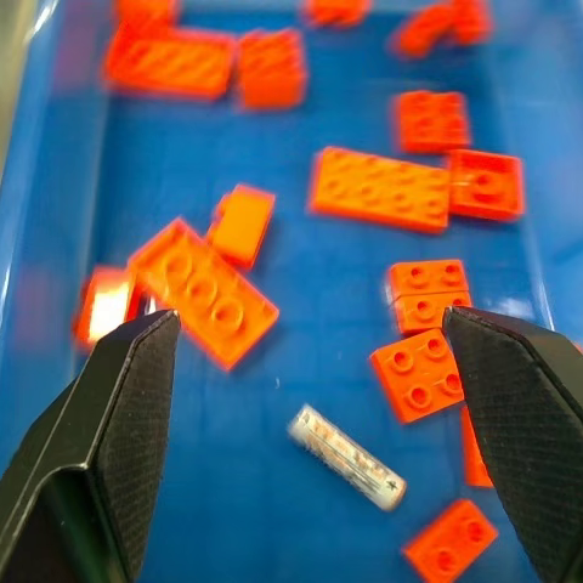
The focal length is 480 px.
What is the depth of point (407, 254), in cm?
21.3
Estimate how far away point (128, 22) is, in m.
0.246
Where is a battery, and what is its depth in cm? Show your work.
Position in the image: (311, 430)
Opposite edges: (295, 418), (400, 500)
Size in the image = sqrt((400 - 295)^2 + (500 - 418)^2) = 133 px
Physical size ≈ 4.7 cm
Distance from the camera = focal length * physical size / size in the image = 480 * 4.7 / 133 = 17.0 cm
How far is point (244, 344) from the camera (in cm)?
18.5
